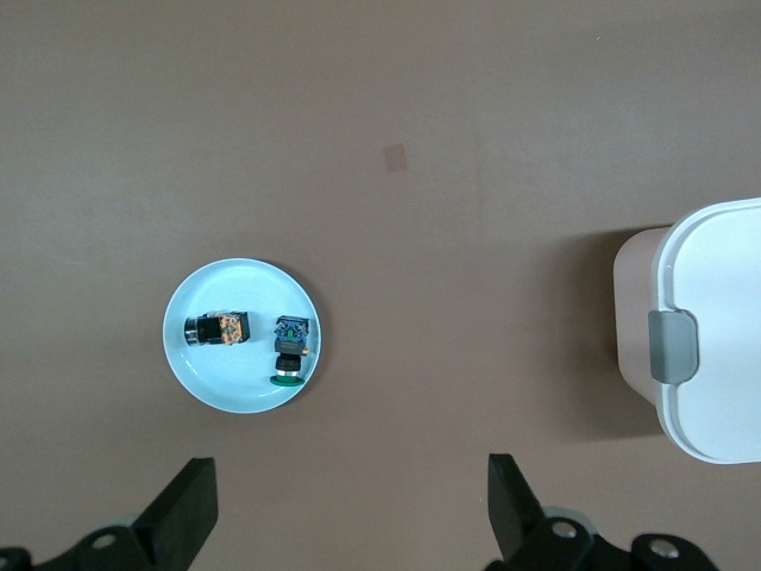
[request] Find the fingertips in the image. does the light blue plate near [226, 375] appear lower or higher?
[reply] higher
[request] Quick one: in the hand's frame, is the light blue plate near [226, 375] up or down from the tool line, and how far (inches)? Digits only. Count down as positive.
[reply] 2.9
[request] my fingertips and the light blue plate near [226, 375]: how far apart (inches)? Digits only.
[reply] 16.9
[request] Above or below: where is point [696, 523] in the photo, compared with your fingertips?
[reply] below
